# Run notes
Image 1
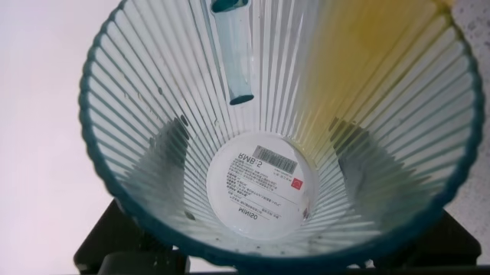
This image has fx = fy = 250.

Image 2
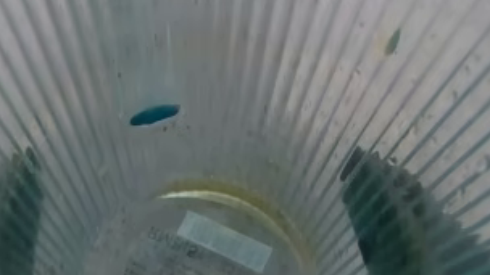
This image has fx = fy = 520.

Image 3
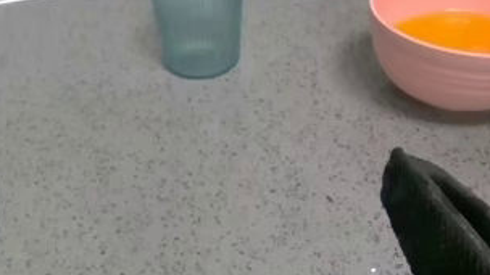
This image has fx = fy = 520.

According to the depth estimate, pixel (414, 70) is 0.390 m from the camera.
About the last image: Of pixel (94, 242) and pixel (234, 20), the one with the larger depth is pixel (234, 20).
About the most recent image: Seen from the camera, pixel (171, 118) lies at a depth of 0.436 m.
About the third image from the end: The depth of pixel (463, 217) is 0.281 m.
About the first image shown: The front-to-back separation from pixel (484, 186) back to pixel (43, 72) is 0.041 m.
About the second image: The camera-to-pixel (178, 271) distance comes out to 0.154 m.
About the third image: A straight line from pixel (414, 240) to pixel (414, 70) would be 0.292 m long.
